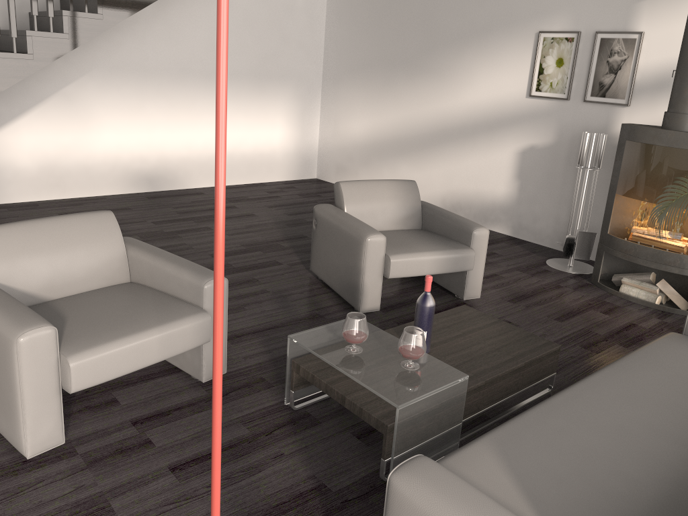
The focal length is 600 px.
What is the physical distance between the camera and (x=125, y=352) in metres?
2.31

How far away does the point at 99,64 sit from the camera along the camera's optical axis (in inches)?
234

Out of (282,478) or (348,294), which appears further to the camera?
(348,294)

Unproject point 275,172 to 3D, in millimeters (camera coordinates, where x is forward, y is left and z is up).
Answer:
(7673, 888, 807)

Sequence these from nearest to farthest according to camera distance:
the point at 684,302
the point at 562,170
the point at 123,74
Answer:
1. the point at 684,302
2. the point at 562,170
3. the point at 123,74

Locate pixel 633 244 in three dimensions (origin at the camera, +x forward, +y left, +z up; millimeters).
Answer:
(4265, -2072, -71)

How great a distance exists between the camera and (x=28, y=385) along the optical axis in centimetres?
211

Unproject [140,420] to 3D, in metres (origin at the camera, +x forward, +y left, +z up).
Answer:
(2.51, 0.86, -0.78)

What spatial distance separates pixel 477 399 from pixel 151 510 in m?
1.35

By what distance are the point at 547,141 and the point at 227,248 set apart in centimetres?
304

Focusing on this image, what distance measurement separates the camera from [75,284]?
9.15 ft

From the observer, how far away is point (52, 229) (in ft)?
9.02

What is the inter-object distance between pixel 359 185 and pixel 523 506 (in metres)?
2.90

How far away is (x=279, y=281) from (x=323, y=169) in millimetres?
3986

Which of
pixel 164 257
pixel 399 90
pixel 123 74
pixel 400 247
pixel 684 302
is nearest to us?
pixel 164 257

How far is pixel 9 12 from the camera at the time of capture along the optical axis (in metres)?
4.52

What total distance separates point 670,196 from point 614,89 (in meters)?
1.31

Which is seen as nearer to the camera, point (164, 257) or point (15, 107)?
point (164, 257)

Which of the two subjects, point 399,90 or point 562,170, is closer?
point 562,170

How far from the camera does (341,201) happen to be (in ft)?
13.7

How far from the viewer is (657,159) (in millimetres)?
4064

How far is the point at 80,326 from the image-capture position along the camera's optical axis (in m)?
2.40

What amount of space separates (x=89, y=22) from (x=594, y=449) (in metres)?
4.83
